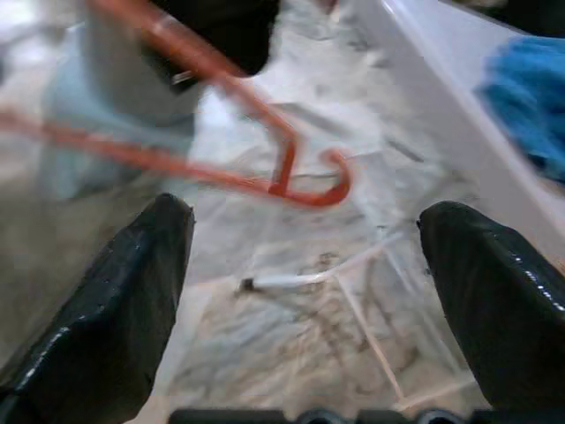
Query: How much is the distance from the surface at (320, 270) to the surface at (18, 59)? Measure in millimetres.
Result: about 1031 millimetres
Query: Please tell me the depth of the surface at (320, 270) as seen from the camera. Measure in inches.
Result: about 41.1 inches
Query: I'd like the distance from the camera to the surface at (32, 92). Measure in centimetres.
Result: about 97.1 centimetres
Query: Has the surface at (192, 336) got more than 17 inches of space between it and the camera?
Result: yes
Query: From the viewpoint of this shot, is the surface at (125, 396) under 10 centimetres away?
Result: yes
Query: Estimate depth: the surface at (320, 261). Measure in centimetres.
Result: about 106.2 centimetres
